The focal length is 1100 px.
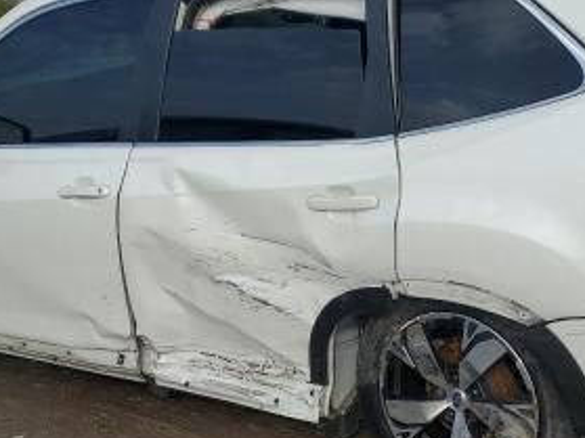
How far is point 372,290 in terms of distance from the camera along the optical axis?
3.30 metres

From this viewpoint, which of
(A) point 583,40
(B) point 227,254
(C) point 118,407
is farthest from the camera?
(C) point 118,407

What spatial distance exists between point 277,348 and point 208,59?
1007 mm

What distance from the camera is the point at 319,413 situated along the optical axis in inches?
140

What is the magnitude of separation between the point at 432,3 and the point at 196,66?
35.5 inches

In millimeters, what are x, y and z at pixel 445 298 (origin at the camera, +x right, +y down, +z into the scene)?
(440, 229, 3134)

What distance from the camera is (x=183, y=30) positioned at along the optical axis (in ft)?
12.5

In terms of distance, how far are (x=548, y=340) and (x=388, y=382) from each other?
0.65m

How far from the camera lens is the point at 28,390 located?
15.6ft

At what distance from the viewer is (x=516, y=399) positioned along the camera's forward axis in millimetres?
3210

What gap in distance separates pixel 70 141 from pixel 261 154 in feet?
2.92

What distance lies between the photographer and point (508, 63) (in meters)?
3.10

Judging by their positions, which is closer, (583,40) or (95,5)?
(583,40)

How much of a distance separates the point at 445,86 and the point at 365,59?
0.29 m

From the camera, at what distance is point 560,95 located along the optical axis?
2.99m

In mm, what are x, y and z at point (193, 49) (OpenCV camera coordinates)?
(-337, -582, 3779)

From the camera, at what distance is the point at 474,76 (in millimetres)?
3163

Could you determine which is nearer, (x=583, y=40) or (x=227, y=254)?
(x=583, y=40)

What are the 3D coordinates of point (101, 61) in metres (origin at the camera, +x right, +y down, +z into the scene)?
(-0.69, -0.57, 4.02)

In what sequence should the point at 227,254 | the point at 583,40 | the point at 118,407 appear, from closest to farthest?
1. the point at 583,40
2. the point at 227,254
3. the point at 118,407

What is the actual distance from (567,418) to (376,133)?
39.2 inches

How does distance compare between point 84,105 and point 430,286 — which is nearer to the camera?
point 430,286

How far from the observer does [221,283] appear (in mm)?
3619
